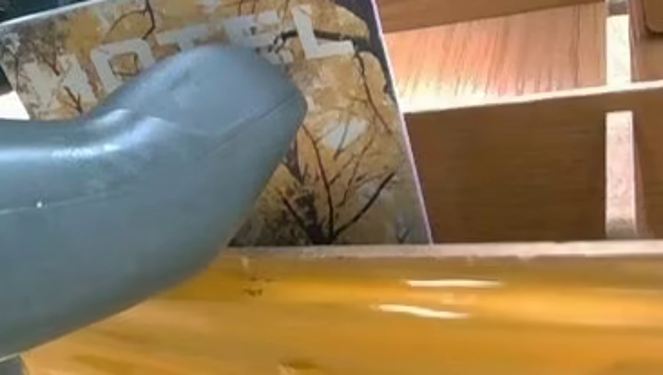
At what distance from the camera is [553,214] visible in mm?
125

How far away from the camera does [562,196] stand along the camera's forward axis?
4.83 inches

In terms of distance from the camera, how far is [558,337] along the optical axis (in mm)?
95

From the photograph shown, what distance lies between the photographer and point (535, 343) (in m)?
0.096

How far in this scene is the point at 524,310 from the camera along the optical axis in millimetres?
95

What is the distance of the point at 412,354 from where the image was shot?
103 mm

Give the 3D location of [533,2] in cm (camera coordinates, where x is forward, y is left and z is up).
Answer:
(21.8, -5.5, 5.1)

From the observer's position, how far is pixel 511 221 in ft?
0.419

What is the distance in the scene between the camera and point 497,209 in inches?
5.02

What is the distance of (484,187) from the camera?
0.127 metres
